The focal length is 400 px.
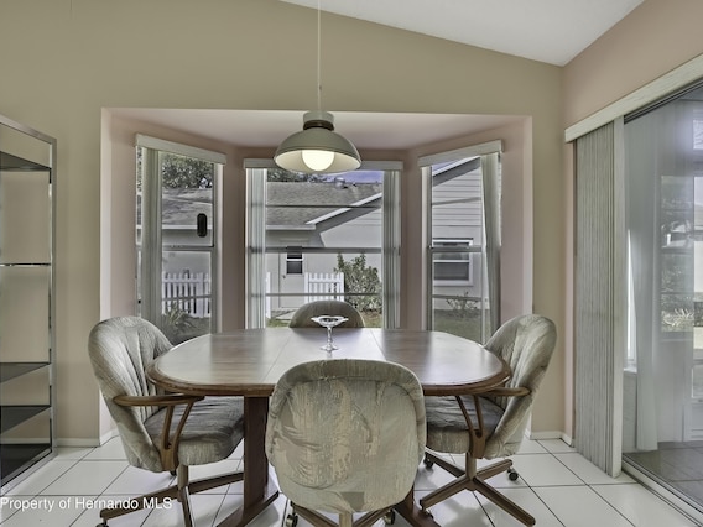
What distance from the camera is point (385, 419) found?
4.38ft

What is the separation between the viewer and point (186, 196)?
3446 millimetres

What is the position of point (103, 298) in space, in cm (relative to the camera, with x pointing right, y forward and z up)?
(-176, 281, -25)

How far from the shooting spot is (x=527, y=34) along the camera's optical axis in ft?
8.71

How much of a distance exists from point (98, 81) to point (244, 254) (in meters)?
1.70

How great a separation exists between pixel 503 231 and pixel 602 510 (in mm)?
1903

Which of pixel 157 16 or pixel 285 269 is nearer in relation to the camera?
pixel 157 16

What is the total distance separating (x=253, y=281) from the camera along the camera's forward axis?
368cm

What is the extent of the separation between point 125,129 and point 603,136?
3.32 metres

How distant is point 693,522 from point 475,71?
2970mm

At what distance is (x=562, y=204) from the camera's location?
295 centimetres

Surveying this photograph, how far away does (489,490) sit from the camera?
79.3 inches

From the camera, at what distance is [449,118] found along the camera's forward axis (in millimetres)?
3010

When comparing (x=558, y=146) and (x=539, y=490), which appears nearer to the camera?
(x=539, y=490)

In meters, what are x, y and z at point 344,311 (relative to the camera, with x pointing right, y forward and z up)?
(-0.05, 2.95, -0.35)

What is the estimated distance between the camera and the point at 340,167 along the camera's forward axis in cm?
230

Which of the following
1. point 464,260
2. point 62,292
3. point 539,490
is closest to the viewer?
point 539,490

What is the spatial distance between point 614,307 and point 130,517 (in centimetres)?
295

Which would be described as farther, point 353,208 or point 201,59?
point 353,208

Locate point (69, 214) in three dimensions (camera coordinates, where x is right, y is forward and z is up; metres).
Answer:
(-1.98, 2.78, 0.34)

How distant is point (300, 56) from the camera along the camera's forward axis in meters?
2.87

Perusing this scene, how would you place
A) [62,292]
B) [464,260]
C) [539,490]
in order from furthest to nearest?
1. [464,260]
2. [62,292]
3. [539,490]

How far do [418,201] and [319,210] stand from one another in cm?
94
